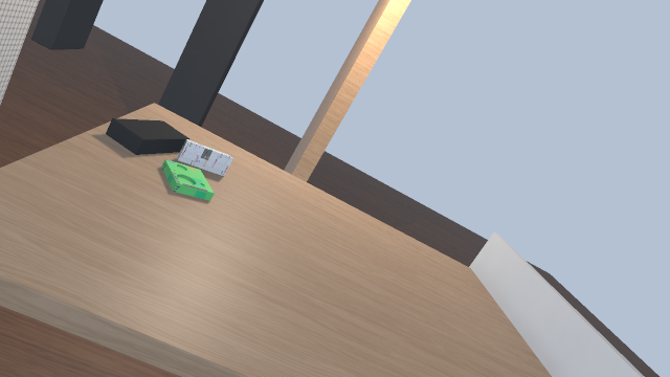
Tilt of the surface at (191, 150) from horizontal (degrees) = 89
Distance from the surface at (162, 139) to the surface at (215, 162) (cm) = 11.0
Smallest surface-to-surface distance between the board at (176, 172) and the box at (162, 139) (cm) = 4.0
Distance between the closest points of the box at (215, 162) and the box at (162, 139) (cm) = 1.9
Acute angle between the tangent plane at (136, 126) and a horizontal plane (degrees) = 0
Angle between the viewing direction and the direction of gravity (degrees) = 76
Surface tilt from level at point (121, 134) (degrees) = 90
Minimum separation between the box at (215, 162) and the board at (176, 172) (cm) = 4.7
